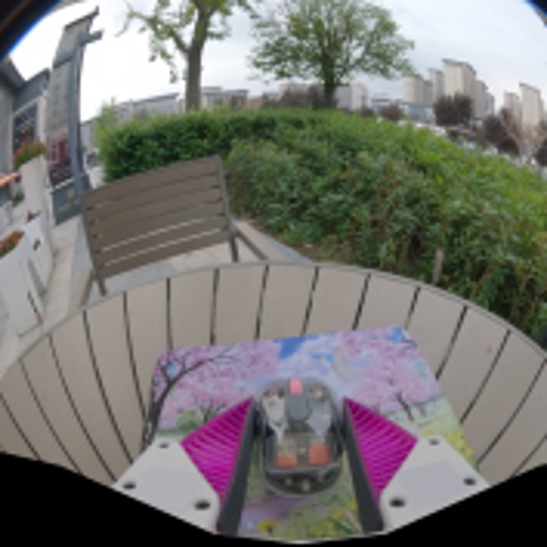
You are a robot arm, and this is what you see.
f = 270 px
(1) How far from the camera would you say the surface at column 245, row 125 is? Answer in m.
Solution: 3.199 meters
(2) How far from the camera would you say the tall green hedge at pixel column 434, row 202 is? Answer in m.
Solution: 1.409 meters
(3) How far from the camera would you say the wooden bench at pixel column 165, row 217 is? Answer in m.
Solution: 0.794 meters
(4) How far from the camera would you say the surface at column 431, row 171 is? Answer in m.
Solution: 1.614 meters
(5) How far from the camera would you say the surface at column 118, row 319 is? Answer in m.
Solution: 0.308 meters
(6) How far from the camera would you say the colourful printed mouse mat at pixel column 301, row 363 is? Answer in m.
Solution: 0.237 meters
